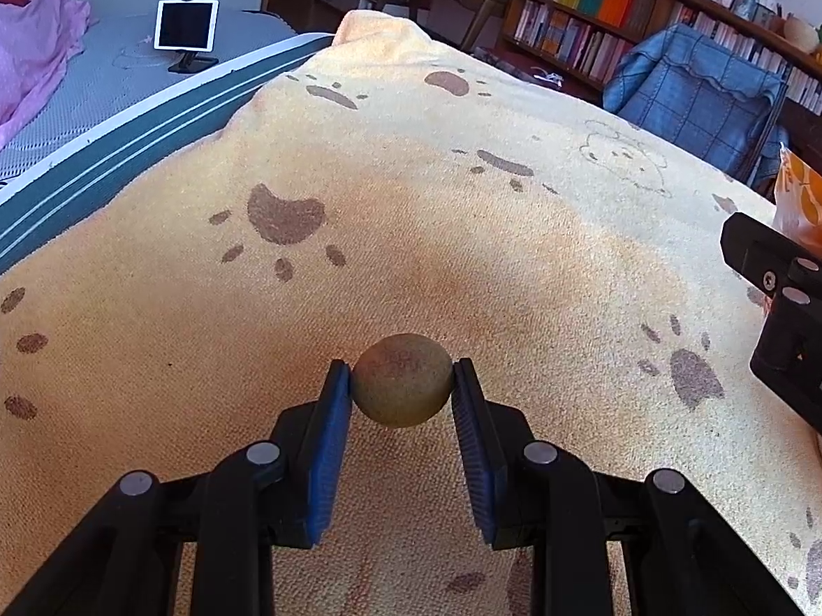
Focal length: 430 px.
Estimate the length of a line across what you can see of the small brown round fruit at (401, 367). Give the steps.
Real size ≈ 2.7 cm
Edge pixels: (401, 333), (401, 427)
Apparent size = 427 - 333 = 94 px
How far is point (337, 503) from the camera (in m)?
0.119
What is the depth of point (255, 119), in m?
0.250
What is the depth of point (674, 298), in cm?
23.1
